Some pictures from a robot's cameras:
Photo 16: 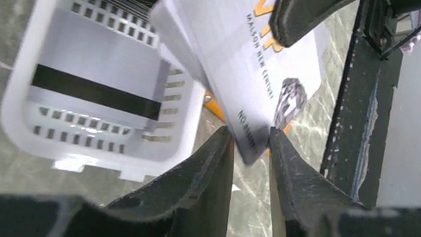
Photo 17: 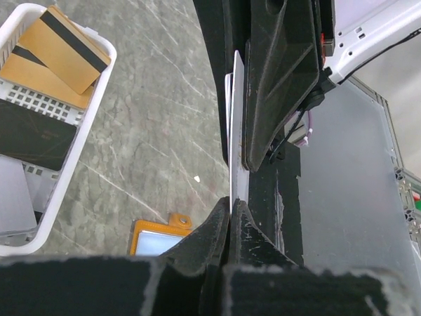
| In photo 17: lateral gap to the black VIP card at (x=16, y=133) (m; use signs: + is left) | 0.23 |
